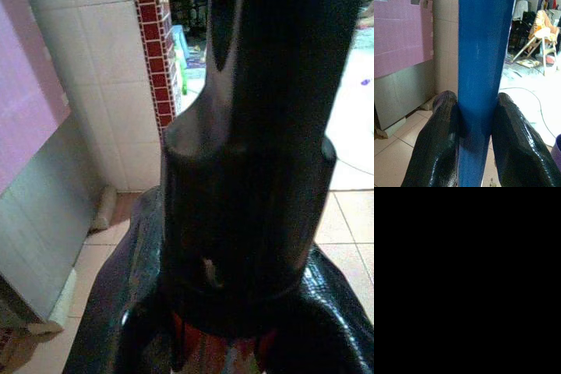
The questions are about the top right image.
### How far is the blue shaft at (480, 69) from me, looking through this camera?
A) 1.4 in
B) 0.4 in
C) 0.7 in
D) 2.7 in
D

### Estimate the distance between the camera and the spot at (431, 120).
A) 1.4 in
B) 2.8 in
C) 5.9 in
D) 0.7 in
B

### distance from camera to the spot at (421, 7)?
A) 40.4 in
B) 68.7 in
A

### Determine the distance from the blue shaft at (480, 69) to the spot at (431, 120).
A) 2.2 in
B) 1.2 in
B

